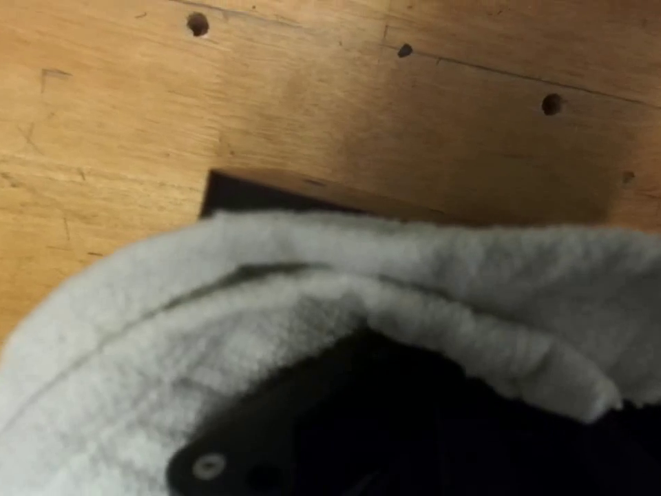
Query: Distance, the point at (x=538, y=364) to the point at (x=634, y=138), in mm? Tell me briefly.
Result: The point at (x=538, y=364) and the point at (x=634, y=138) sit about 176 mm from each other.
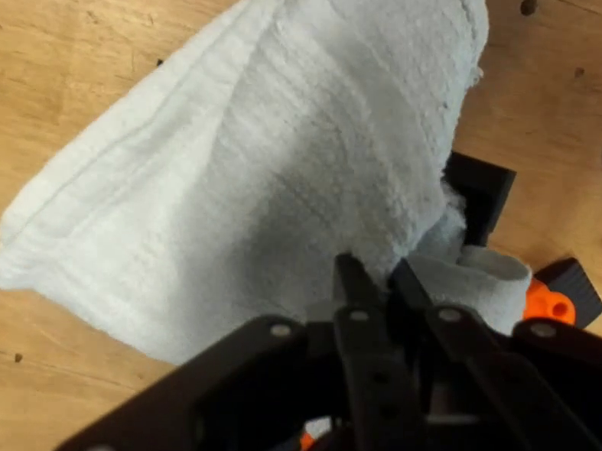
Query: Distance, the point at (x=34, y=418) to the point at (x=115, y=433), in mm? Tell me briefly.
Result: The point at (x=34, y=418) and the point at (x=115, y=433) sit about 320 mm from each other.
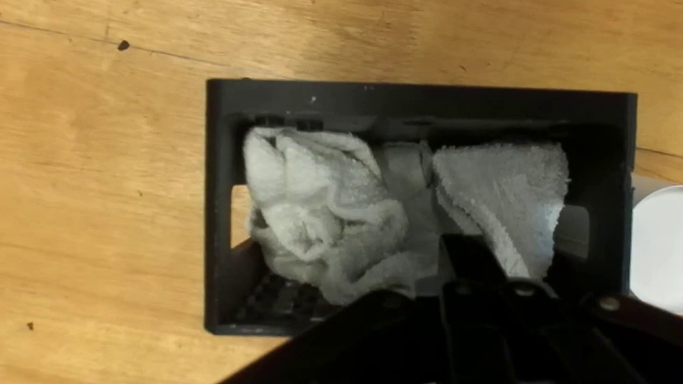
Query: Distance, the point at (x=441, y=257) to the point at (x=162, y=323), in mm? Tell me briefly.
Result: The point at (x=441, y=257) and the point at (x=162, y=323) sit about 196 mm from each other.
